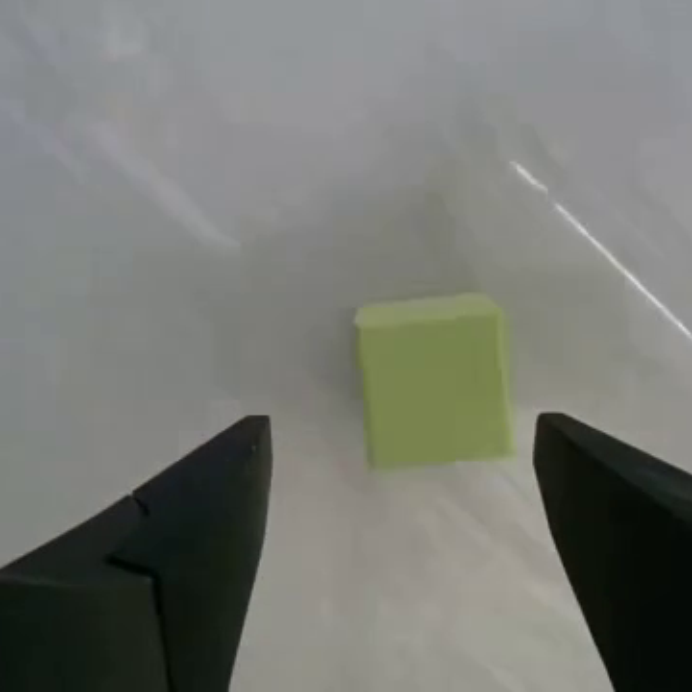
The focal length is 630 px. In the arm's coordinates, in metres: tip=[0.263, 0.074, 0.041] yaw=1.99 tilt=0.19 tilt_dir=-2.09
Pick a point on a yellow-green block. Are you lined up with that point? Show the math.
Yellow-green block: pixel (433, 377)
Where the gripper would land: (421, 412)
Error right in the image ~ 0.002 m
Error up in the image ~ 0.007 m
Image right, in the arm's axes = (cos(yaw), sin(yaw)) = (cos(1.99), sin(1.99)) = (-0.407, 0.913)
Image up, in the arm's axes = (-sin(yaw), cos(yaw)) = (-0.913, -0.407)
Move = error right * image right + error up * image up = 0.002 * (-0.407, 0.913) + 0.007 * (-0.913, -0.407) = (-0.007, -0.001) m
New position = tip + move = (0.263, 0.074) + (-0.007, -0.001) = (0.256, 0.073) m
Distance to move = sqrt((-0.007)**2 + (-0.001)**2) = 0.007 m
Lined up (within 0.02 m)? 0.007 < 0.02, so yes
